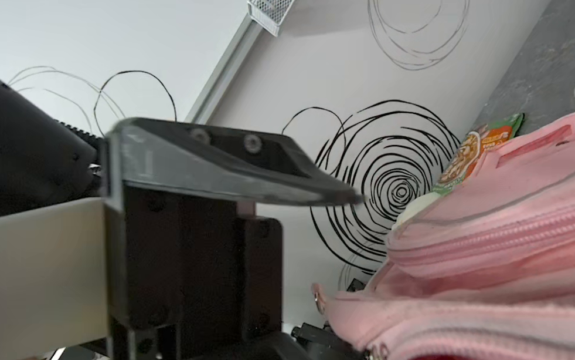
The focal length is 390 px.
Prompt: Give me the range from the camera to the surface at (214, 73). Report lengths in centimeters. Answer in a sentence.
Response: In camera coordinates, the surface at (214, 73) has a depth of 68.1 centimeters.

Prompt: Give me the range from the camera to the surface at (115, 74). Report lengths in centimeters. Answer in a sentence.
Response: In camera coordinates, the surface at (115, 74) has a depth of 68.6 centimeters.

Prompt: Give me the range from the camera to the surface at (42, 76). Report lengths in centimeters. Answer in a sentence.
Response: In camera coordinates, the surface at (42, 76) has a depth of 68.2 centimeters.

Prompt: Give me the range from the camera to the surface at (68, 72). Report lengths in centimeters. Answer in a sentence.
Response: In camera coordinates, the surface at (68, 72) has a depth of 68.3 centimeters.

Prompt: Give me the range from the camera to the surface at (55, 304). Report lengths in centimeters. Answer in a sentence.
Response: In camera coordinates, the surface at (55, 304) has a depth of 15.1 centimeters.

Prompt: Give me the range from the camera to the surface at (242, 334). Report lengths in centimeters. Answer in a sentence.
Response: In camera coordinates, the surface at (242, 334) has a depth of 17.8 centimeters.

